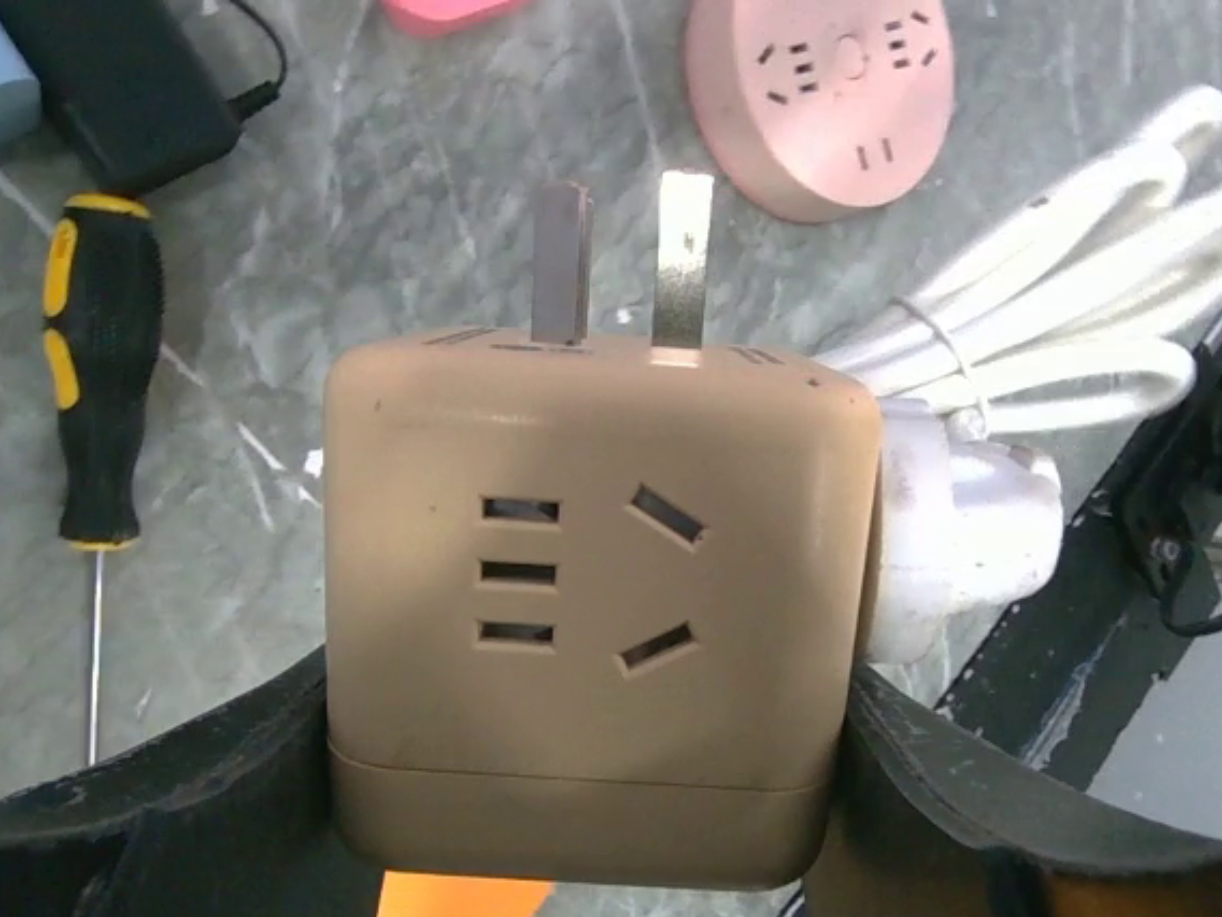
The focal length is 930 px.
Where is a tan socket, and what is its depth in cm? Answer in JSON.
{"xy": [601, 494], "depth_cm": 8.9}
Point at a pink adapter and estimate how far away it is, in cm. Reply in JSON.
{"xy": [816, 74], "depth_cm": 30.7}
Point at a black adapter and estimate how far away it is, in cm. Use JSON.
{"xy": [145, 119], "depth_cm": 21.4}
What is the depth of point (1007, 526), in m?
0.11
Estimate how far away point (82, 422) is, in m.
0.22
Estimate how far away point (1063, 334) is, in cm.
17.9
